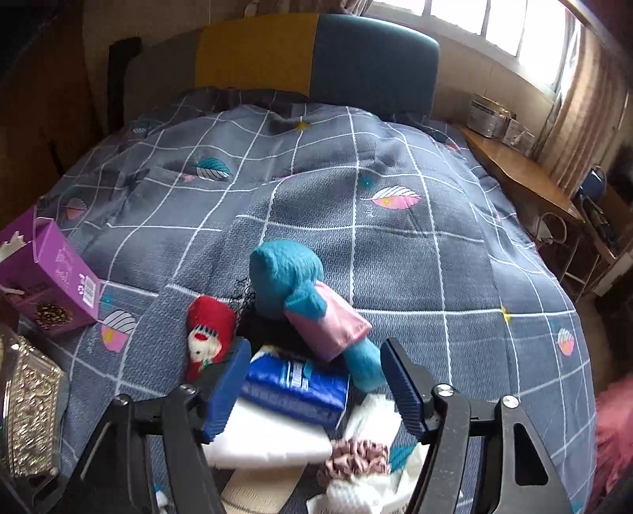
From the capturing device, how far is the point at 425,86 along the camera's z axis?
508 millimetres

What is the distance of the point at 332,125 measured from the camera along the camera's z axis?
16.02 inches

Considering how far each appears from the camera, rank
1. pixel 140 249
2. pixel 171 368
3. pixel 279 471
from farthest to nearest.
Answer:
pixel 140 249 > pixel 171 368 > pixel 279 471

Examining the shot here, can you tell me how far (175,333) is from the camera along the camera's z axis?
203mm

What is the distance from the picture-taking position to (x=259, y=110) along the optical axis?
19.93 inches

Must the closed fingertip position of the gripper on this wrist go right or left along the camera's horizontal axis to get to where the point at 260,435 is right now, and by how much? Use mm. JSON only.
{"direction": "left", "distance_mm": 34}

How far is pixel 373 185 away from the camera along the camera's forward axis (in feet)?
1.053

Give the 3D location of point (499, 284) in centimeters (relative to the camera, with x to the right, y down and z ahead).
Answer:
(24.9, 1.1, 26.0)

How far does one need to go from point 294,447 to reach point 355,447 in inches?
1.68

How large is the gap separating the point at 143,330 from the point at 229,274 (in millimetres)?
109

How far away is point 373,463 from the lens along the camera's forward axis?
0.121m

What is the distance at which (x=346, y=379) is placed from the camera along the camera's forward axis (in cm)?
16.8

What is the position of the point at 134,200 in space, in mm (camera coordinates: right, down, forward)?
(-303, -128, 312)

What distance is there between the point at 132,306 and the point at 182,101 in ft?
2.211

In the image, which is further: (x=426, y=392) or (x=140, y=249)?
(x=140, y=249)

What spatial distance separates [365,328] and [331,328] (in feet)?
0.080

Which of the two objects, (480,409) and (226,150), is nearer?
(480,409)

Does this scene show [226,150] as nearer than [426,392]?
No

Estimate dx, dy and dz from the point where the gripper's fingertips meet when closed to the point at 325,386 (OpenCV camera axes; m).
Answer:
(0.006, 0.039, 0.026)

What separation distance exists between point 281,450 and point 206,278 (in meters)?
0.182

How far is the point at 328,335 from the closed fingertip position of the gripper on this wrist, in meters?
0.040

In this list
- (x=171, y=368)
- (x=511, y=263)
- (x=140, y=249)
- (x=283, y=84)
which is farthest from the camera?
(x=283, y=84)

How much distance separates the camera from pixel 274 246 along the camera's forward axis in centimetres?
18.9

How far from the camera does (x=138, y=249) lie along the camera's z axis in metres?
0.255

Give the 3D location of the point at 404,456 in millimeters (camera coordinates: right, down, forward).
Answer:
(77, 154, 155)

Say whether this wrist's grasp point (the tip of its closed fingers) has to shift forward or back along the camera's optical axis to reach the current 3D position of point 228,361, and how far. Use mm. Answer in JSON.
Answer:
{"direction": "back", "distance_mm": 39}

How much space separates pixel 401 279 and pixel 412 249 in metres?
0.044
